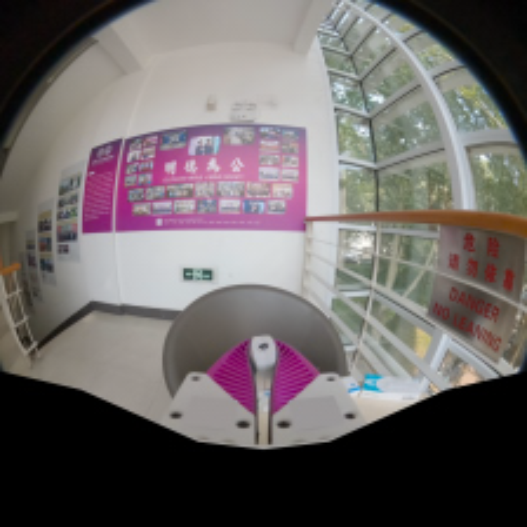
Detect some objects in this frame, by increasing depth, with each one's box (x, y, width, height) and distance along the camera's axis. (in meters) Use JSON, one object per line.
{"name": "gray round bin", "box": [162, 285, 184, 110], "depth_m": 0.951}
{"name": "purple photo poster", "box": [115, 125, 191, 108], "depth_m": 1.973}
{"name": "green exit sign", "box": [184, 268, 30, 14], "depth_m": 2.163}

